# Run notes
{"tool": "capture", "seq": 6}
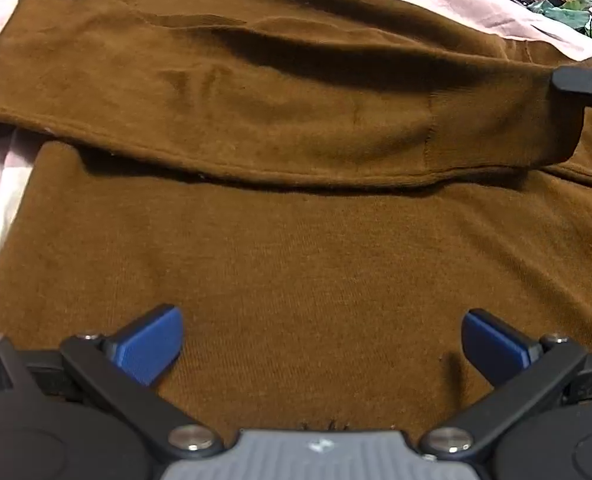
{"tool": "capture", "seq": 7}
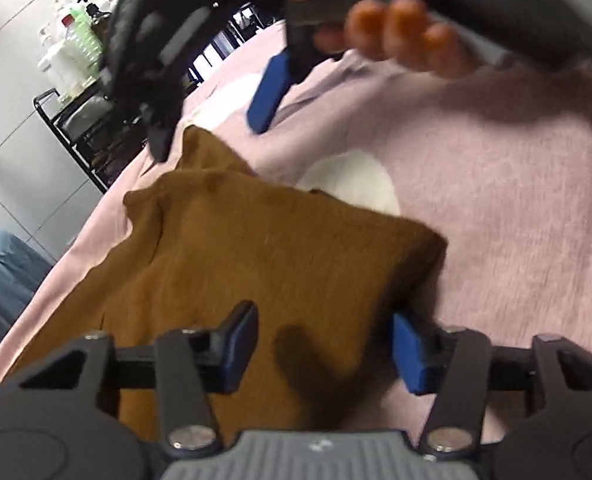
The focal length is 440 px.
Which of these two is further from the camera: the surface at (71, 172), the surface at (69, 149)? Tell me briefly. The surface at (71, 172) is further.
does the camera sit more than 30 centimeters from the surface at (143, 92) No.
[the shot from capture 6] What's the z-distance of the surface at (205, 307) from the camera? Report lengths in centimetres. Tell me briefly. 13.9 centimeters, roughly.
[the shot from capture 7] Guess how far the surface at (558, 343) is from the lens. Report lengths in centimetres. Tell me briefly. Looks like 8.6 centimeters.
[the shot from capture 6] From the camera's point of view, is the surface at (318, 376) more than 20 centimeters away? No.
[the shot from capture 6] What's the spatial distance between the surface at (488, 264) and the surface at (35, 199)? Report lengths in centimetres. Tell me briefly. I get 18.6 centimeters.
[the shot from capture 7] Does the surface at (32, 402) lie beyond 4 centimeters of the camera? Yes.
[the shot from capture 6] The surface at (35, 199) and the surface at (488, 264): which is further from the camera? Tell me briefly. The more distant is the surface at (488, 264).
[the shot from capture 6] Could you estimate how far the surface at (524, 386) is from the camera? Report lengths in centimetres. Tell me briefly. The surface at (524, 386) sits about 7.1 centimeters away.
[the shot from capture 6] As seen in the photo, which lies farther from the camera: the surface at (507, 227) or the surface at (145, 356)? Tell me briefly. The surface at (507, 227) is further.
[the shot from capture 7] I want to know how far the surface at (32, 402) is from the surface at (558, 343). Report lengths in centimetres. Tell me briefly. roughly 10.8 centimeters
